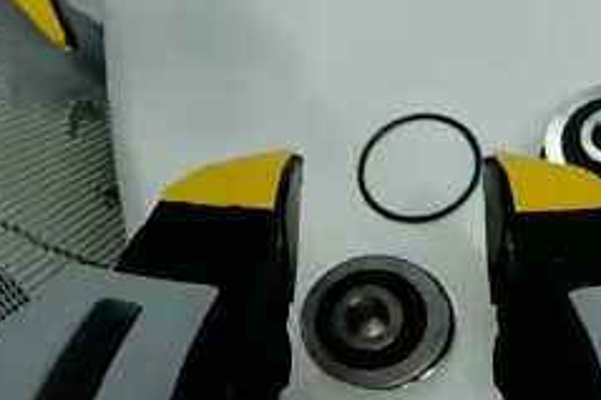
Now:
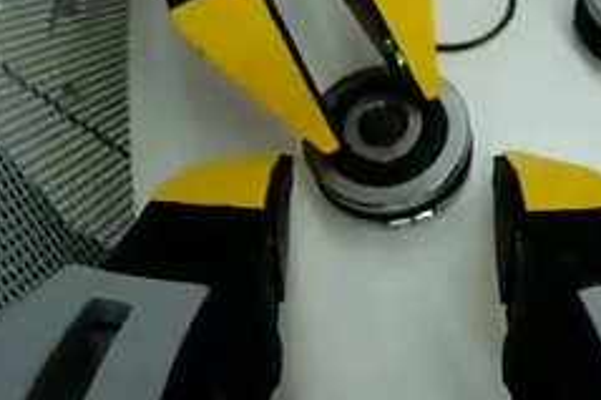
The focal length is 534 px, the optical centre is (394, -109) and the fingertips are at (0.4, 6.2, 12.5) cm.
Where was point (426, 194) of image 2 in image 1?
[412, 373]
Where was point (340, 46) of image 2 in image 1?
[321, 231]
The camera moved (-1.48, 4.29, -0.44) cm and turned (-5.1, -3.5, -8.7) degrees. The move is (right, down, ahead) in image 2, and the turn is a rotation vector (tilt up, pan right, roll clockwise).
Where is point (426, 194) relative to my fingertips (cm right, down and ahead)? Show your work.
Match in image 1: (412, 373)
Lens distortion: too large to triangulate
Depth ~ 10.8 cm
Right of the camera ~ 0.7 cm
Down from the camera ~ 6.9 cm
Offset = (right, down, depth) - fingertips = (0.7, 6.9, 10.8) - (0.4, 6.2, 12.5) = (0.3, 0.7, -1.7) cm
Between the fingers? yes
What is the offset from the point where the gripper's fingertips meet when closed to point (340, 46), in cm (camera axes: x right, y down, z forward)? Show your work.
Match in image 1: (321, 231)
Lens distortion: too large to triangulate
Depth ~ 16.8 cm
Right of the camera = (x - centre x) * depth / focal length = (340 - 394) * 16.8 / 534 = -1.7 cm
Down from the camera = (y - centre y) * depth / focal length = (46 - (-109)) * 16.8 / 534 = 4.9 cm
Offset = (right, down, depth) - fingertips = (-1.7, 4.9, 16.8) - (0.4, 6.2, 12.5) = (-2.1, -1.3, 4.3) cm
Between the fingers? no
